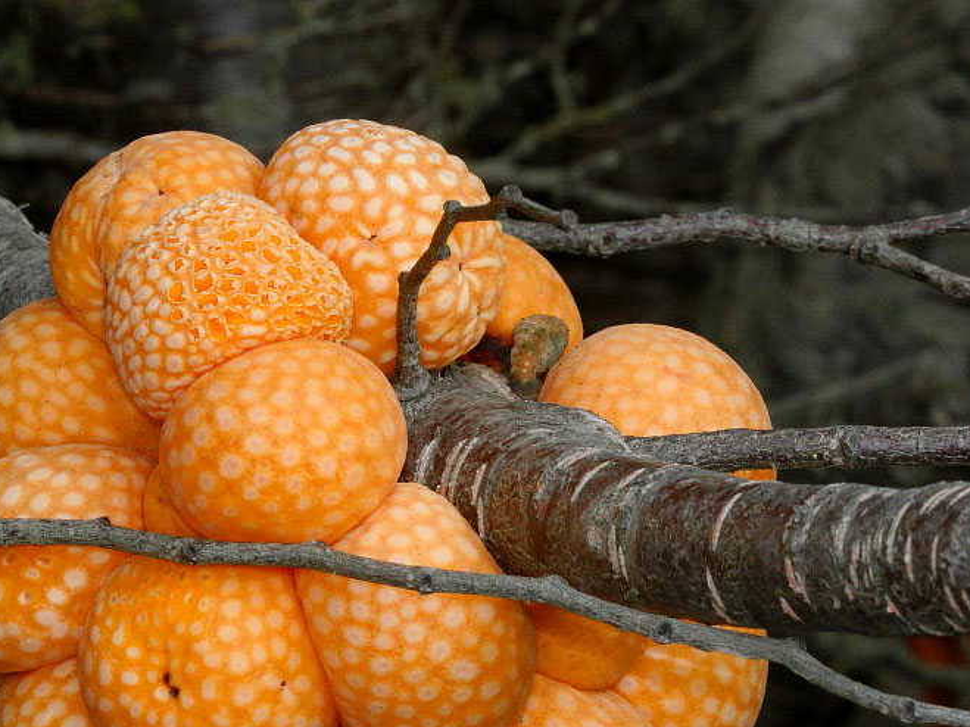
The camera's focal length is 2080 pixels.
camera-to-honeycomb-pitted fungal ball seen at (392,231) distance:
7.8 inches
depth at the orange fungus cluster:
7.5 inches
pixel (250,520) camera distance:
7.4 inches
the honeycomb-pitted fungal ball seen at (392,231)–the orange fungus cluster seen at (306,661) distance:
1.7 inches
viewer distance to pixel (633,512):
6.8 inches
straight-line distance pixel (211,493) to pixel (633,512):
1.5 inches
